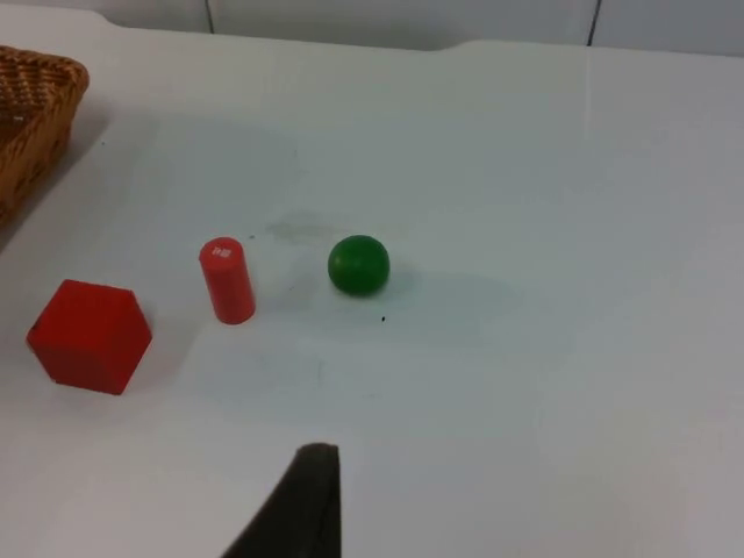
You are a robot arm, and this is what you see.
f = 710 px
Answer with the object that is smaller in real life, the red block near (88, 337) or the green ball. The green ball.
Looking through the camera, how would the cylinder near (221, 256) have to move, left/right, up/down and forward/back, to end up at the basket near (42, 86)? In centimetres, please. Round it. Left: 18 centimetres, then up: 15 centimetres, then forward: 15 centimetres.
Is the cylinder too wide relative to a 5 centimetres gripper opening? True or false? False.
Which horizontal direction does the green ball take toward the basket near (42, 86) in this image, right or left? Left.
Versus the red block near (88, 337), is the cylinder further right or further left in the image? Right.
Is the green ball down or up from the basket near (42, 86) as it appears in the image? Down.
